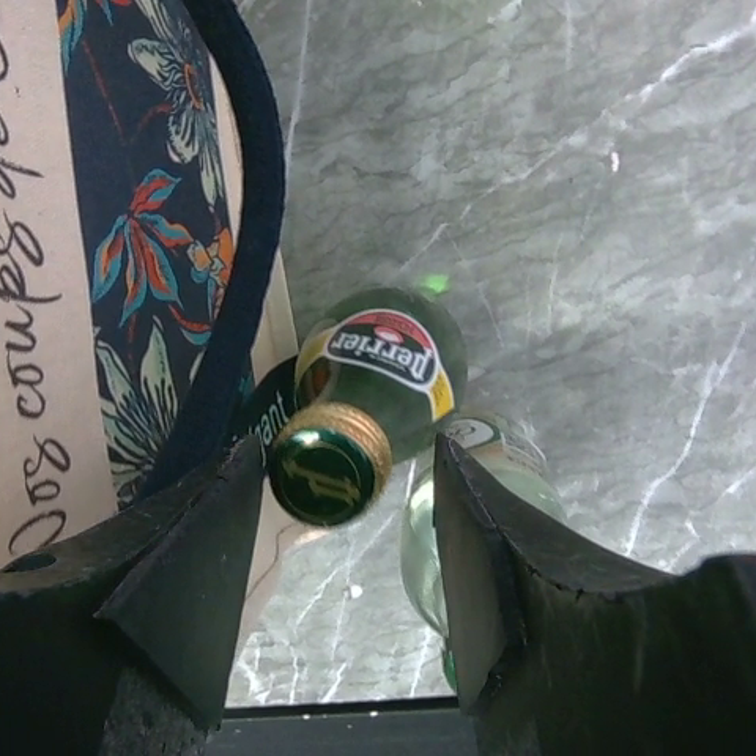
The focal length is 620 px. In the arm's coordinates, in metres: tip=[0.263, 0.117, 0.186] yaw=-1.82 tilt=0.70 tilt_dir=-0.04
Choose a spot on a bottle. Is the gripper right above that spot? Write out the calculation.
Bottle: at (380, 369)
Going straight down, the gripper lands at: (344, 451)
Gap right in the picture ≈ 0.002 m
Gap up in the picture ≈ 0.013 m
Picture right, in the arm's axes = (cos(yaw), sin(yaw)) = (cos(-1.82), sin(-1.82)) = (-0.247, -0.969)
Picture up, in the arm's axes = (-sin(yaw), cos(yaw)) = (0.969, -0.247)
Move = gap right × picture right + gap up × picture up = 0.002 × (-0.247, -0.969) + 0.013 × (0.969, -0.247) = (0.012, -0.005) m
New position = tip + move = (0.263, 0.117) + (0.012, -0.005) = (0.275, 0.112) m
Length of the move = √(0.012² + (-0.005)²) = 0.013 m
Lined up (within 0.02 m)? 0.013 < 0.02, so yes
